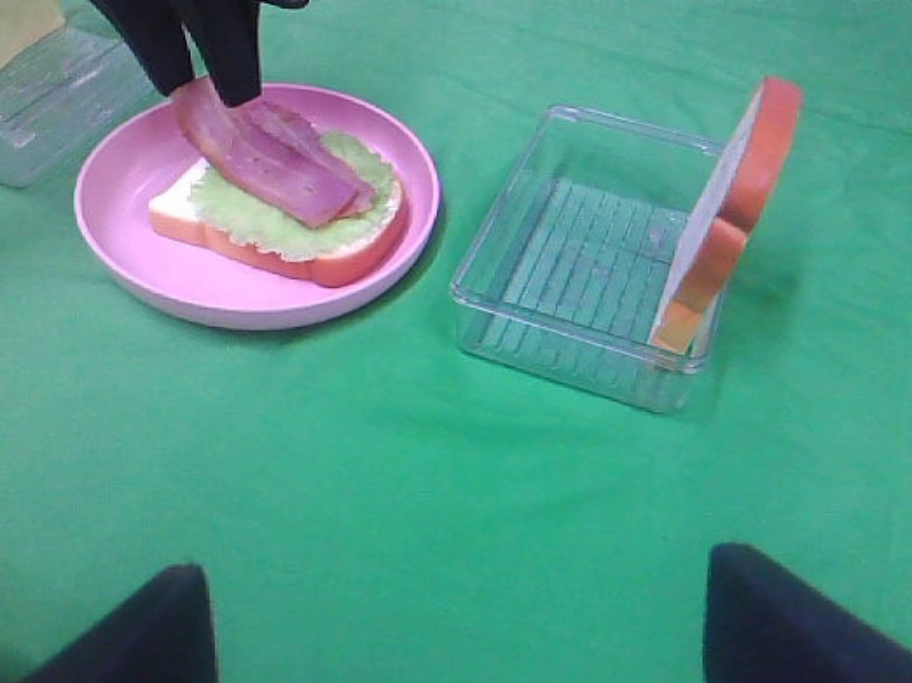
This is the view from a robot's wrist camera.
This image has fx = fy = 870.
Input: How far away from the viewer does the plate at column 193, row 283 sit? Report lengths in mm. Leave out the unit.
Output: 489
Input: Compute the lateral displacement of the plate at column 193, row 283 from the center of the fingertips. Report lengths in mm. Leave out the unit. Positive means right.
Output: -134
